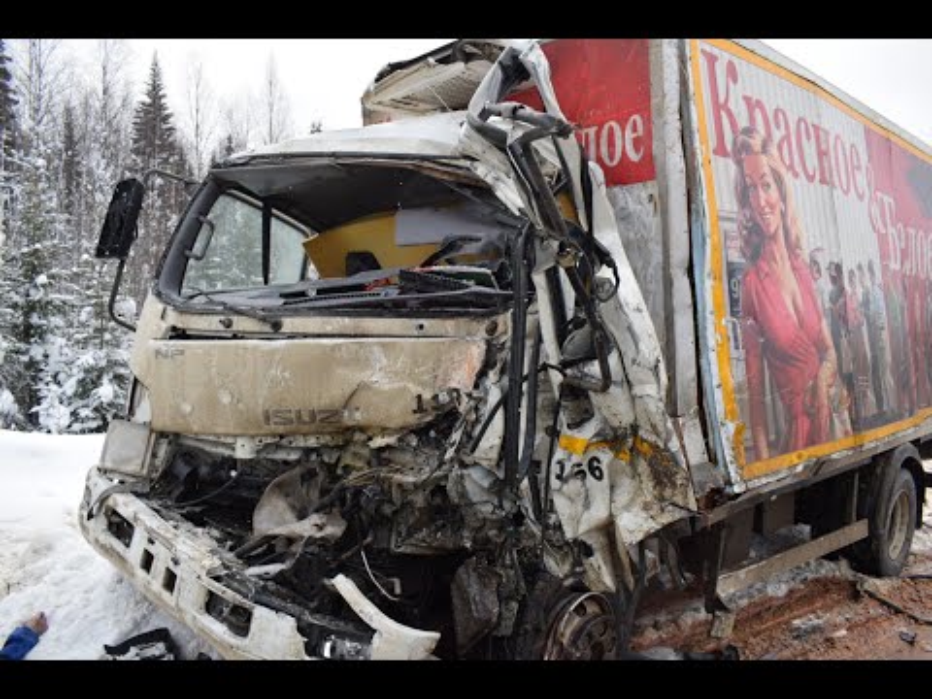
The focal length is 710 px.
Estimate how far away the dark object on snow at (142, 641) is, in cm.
330.1
